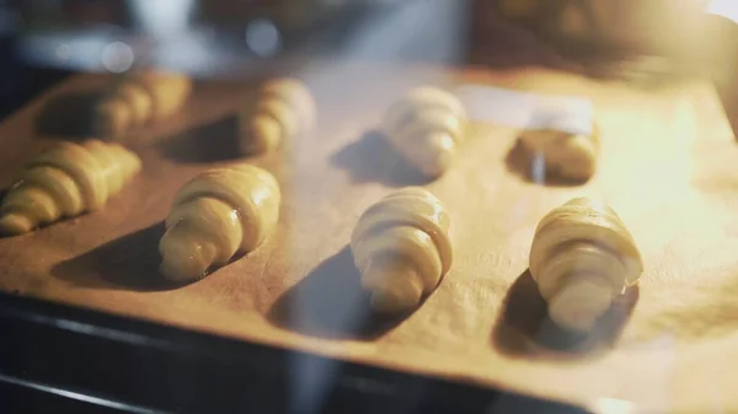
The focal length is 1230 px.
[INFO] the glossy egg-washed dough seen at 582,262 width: 56 millimeters
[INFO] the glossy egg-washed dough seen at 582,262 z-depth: 604 millimeters
